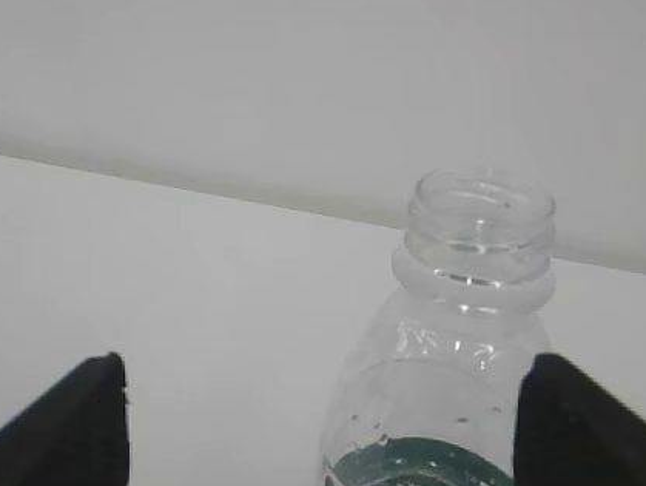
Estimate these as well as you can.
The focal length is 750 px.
For this image, determine the depth of the surface at <591, 465>.
Options: 0.360 m | 0.183 m | 0.093 m | 0.047 m
0.093 m
If I drew a straight line from the surface at <227, 222> to the surface at <285, 445>, how long would it be?
Options: 0.121 m | 0.190 m
0.190 m
How far back from the lens is the surface at <94, 480>?
Options: 0.104 m | 0.418 m | 0.209 m
0.104 m
What is the direct line distance between the surface at <279, 411> and the surface at <94, 480>?
Options: 0.810 m | 0.241 m | 0.442 m | 1.486 m
0.241 m
